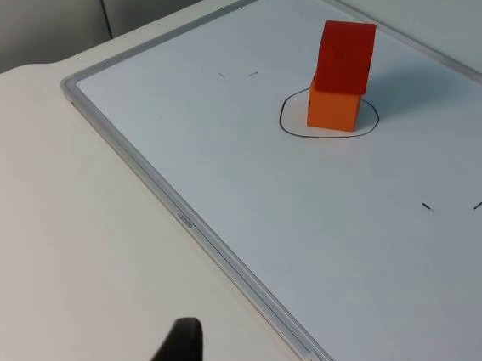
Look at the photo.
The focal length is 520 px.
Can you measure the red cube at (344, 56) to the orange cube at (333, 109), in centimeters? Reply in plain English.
The Euclidean distance from the red cube at (344, 56) to the orange cube at (333, 109) measures 5.9cm.
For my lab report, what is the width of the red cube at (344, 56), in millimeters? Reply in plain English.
The width of the red cube at (344, 56) is 49mm.
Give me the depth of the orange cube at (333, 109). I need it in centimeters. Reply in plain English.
In this image, the depth of the orange cube at (333, 109) is roughly 53.9cm.
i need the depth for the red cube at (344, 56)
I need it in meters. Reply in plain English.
From the lens, the red cube at (344, 56) is about 0.499m away.
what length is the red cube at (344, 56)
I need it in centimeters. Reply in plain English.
Lengthwise, the red cube at (344, 56) comes in at around 6.9cm.
